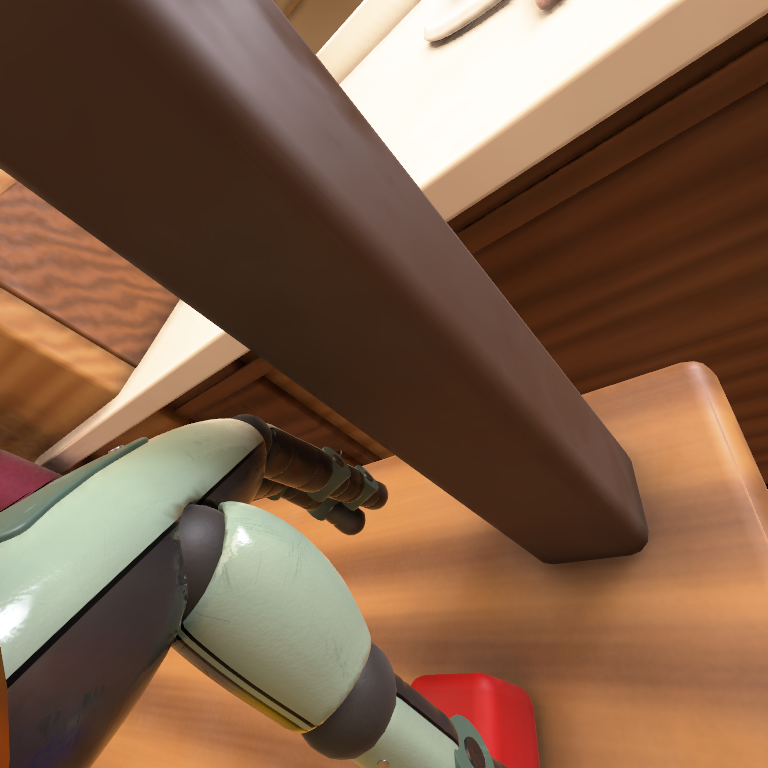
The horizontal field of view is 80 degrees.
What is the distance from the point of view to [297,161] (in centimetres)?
7.3

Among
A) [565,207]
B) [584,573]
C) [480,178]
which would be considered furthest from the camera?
[565,207]

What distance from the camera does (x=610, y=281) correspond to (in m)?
0.49

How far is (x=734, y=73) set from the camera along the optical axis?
0.34 meters

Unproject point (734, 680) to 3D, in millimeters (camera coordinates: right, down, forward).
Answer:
(100, 84, 129)

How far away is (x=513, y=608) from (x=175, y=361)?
545 mm

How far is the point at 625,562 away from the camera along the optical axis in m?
0.16

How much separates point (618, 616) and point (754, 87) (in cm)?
40.9

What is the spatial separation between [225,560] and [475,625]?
0.15 m

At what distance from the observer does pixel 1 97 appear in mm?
66

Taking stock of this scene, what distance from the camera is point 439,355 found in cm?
9.8

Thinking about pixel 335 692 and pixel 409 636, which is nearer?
pixel 335 692

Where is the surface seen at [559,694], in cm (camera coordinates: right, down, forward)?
(6.0, 10.6, 15.5)

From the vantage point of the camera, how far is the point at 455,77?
18.38 inches

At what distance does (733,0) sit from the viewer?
253 millimetres

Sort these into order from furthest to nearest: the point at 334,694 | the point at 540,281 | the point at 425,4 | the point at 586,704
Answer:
the point at 425,4 > the point at 540,281 > the point at 586,704 > the point at 334,694

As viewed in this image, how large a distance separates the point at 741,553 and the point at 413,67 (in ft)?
2.33

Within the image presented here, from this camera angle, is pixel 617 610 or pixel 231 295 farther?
pixel 617 610

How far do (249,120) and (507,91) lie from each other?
1.164 ft

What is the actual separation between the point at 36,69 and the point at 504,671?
209 millimetres

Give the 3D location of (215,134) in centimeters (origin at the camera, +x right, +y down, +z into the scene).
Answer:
(-2.5, -3.7, 6.7)

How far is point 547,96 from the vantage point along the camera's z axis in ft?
0.99

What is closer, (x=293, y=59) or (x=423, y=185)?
(x=293, y=59)
